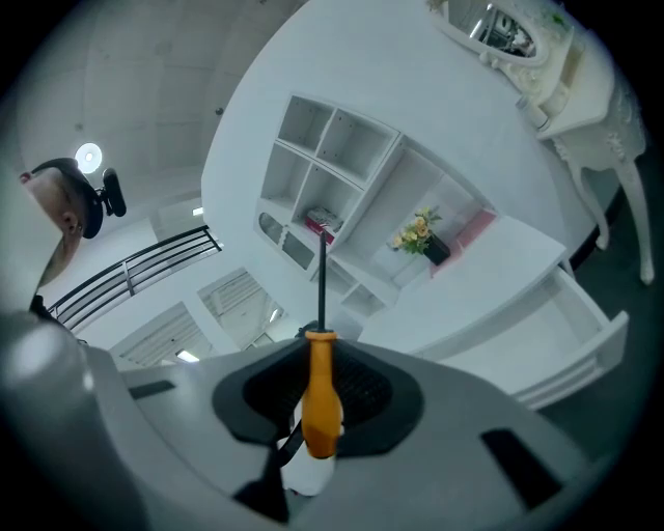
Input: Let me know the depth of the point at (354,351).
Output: About 90 mm from the camera.
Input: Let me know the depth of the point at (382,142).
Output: About 707 mm from the camera.
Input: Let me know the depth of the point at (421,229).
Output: About 562 mm from the camera.
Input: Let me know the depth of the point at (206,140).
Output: About 2640 mm from the camera.
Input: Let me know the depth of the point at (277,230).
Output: About 1093 mm from the camera.
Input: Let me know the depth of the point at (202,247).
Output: About 2326 mm from the camera.
